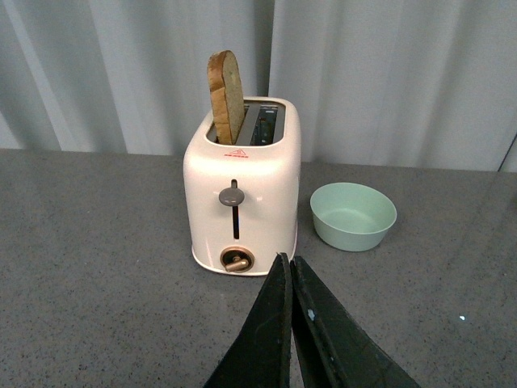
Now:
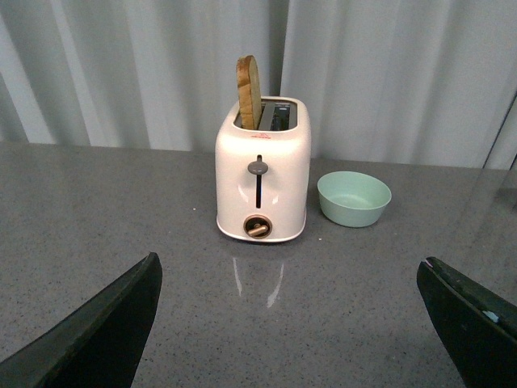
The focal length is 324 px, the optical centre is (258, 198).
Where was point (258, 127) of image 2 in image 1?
[236, 138]
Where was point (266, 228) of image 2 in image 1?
[246, 262]
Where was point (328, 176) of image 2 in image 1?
[323, 189]
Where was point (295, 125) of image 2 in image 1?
[280, 137]
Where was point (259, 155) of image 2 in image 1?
[234, 180]
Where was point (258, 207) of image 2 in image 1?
[236, 238]
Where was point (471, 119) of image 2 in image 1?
[487, 117]
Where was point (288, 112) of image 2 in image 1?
[275, 117]
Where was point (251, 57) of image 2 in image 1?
[227, 53]
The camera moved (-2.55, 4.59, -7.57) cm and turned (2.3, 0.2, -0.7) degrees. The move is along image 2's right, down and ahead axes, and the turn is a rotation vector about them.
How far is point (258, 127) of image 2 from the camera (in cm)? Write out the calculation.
In image 1: (236, 138)
Lens distortion: small
With the camera's turn undone = (236, 138) rotated by (-2.3, -0.2, 0.7) degrees = (236, 151)
Disparity in y = 151 − 127 = 24 px
Pixels from centre = 151 − 198 = -47 px
Depth = (focal length × move down − pixels from centre × move ahead) ÷ disparity = (324 × 4.59 − (-47) × (-7.57)) ÷ 24 = (1487.16 − 355.79) ÷ 24 = 1131.37 ÷ 24 = 47.1 cm
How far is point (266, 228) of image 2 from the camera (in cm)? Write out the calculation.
In image 1: (246, 262)
Lens distortion: small
With the camera's turn undone = (246, 262) rotated by (-2.3, -0.2, 0.7) degrees = (244, 275)
Disparity in y = 275 − 228 = 47 px
Pixels from centre = 275 − 198 = 77 px
Depth = (focal length × move down − pixels from centre × move ahead) ÷ disparity = (324 × 4.59 − 77 × (-7.57)) ÷ 47 = (1487.16 − (-582.89)) ÷ 47 = 2070.05 ÷ 47 = 44.0 cm
